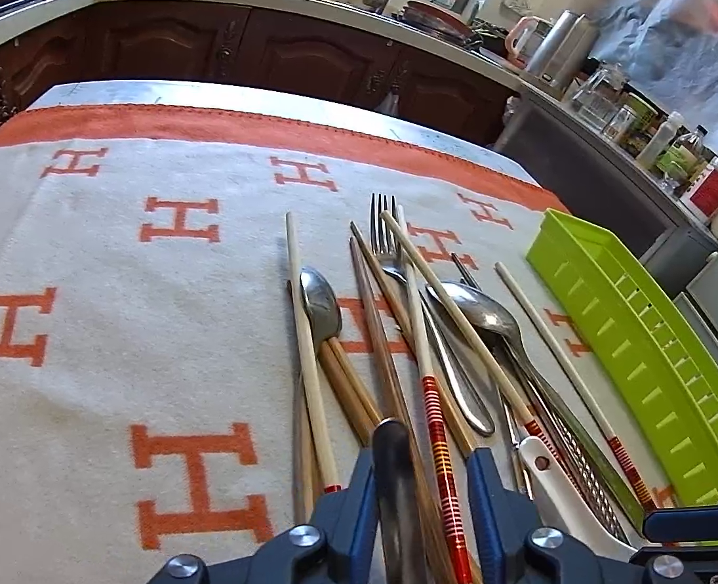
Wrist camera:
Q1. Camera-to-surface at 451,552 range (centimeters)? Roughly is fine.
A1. 12 centimetres.

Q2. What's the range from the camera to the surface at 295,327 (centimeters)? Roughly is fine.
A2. 18 centimetres.

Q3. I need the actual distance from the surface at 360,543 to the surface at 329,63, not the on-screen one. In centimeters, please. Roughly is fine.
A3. 97 centimetres.

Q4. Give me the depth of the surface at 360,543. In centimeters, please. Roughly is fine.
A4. 7 centimetres.

